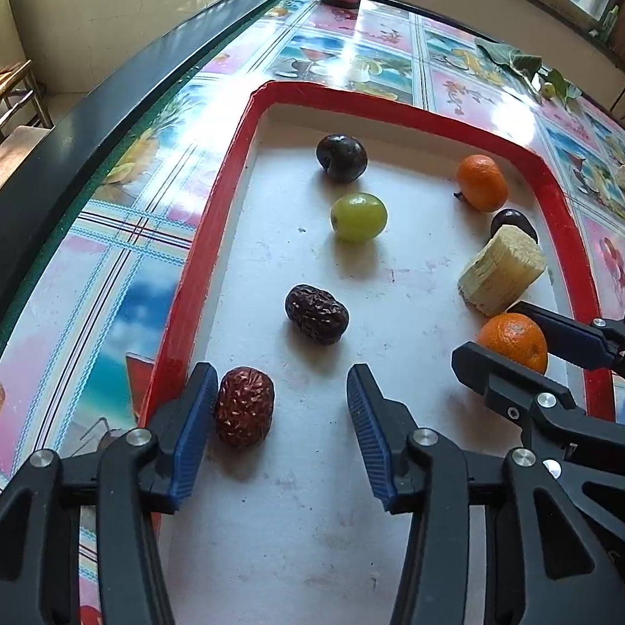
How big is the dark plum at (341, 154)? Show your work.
True size ≈ 2.7 cm
Opposite edges: (329, 134), (356, 180)
Size in the image = √((356 − 329)² + (180 − 134)²) = 53 px
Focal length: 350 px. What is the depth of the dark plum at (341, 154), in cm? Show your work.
Depth = focal length × true size / size in the image = 350 × 2.7 / 53 = 17.8 cm
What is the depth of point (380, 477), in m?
0.074
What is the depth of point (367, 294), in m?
0.148
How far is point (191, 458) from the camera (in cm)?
8.1
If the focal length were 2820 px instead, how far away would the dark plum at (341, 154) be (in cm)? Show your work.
Depth = focal length × true size / size in the image = 2820 × 2.7 / 53 = 143.7 cm
